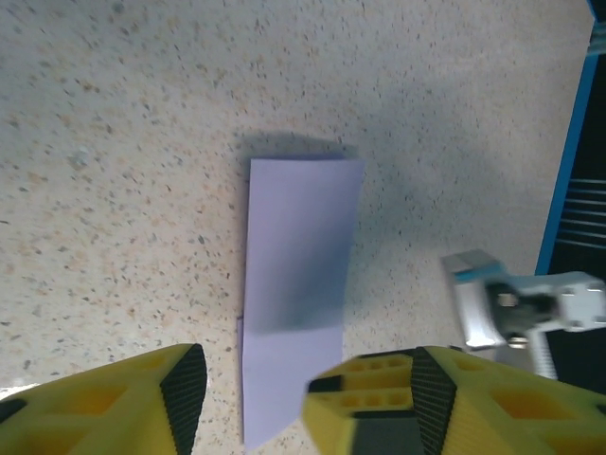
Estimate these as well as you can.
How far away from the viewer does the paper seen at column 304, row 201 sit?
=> 10.0 inches
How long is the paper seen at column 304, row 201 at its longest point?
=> 7.7 inches
